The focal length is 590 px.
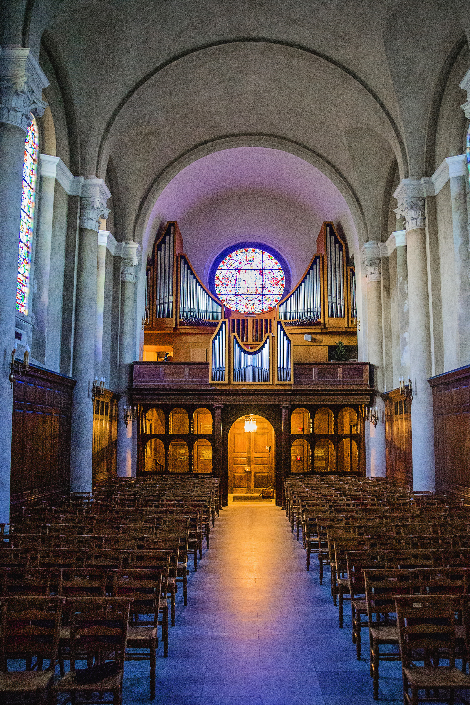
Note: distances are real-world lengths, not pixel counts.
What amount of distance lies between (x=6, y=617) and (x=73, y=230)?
13832 millimetres

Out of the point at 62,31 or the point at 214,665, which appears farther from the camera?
the point at 62,31

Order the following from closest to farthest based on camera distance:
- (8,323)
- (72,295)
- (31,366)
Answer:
(8,323) < (31,366) < (72,295)

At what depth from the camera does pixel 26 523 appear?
8776 mm

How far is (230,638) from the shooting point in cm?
617

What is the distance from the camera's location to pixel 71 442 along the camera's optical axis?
15775mm

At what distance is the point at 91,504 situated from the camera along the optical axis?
12.2m

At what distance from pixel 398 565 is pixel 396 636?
140cm

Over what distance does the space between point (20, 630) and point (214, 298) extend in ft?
72.9

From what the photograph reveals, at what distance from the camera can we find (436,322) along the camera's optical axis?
16374mm

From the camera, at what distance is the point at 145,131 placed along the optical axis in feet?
67.9

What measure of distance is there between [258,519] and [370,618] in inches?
466

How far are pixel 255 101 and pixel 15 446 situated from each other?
15398 mm

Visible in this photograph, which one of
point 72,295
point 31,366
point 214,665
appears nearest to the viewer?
point 214,665

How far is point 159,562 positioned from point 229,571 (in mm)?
3780

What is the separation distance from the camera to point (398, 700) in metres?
4.60

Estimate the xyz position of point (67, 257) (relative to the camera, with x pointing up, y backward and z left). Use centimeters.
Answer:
(264, -1642, 465)

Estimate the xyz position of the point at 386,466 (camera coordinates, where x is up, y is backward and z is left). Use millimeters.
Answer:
(-4091, -20890, -5434)

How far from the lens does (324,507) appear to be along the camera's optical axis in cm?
1084

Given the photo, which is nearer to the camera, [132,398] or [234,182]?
[132,398]

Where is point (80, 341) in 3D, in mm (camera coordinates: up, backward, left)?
(299, -16360, 4278)

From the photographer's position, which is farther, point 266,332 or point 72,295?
point 266,332

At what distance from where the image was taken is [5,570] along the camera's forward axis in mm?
5035
